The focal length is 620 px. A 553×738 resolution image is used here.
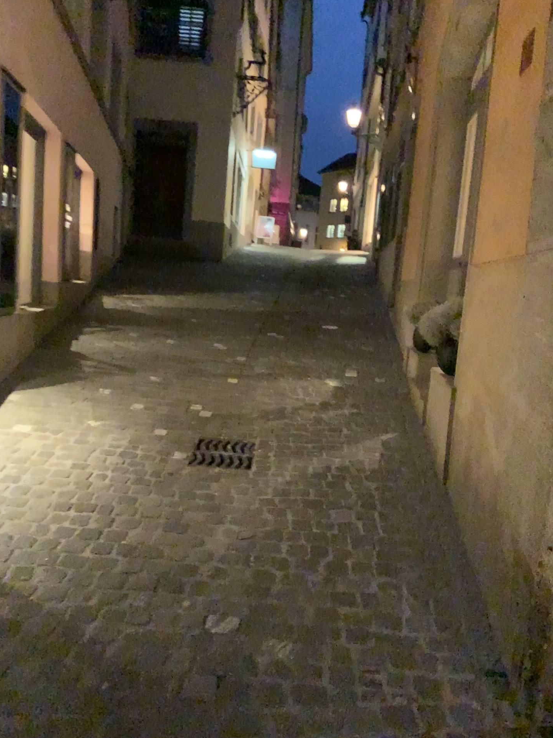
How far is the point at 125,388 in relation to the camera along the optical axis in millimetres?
4645

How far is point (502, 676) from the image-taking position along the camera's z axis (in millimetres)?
1967

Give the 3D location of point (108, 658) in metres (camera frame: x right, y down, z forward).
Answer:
(-0.53, 0.91, 1.96)

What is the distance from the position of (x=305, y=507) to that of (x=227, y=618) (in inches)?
37.0

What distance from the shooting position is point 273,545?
8.83 ft

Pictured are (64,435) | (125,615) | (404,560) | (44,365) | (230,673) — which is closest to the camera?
(230,673)

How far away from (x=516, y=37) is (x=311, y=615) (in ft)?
7.78

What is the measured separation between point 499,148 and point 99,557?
2.35 meters

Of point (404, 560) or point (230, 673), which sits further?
point (404, 560)

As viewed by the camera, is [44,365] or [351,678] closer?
[351,678]

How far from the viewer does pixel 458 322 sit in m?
3.31

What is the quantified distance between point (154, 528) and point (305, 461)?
1125 millimetres

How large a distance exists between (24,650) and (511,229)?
237cm

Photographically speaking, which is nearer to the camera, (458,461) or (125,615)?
(125,615)

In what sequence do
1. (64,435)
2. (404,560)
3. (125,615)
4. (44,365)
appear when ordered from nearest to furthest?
(125,615) < (404,560) < (64,435) < (44,365)

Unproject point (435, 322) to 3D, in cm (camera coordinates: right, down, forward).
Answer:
(101, -30, 392)

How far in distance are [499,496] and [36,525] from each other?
75.6 inches

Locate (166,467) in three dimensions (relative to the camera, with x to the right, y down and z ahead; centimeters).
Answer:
(-61, 54, 341)

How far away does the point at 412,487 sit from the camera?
10.8 feet

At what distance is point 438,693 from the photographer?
1925 mm

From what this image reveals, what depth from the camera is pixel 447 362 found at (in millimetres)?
3522

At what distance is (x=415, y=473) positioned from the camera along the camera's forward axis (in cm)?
349

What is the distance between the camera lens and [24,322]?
492cm
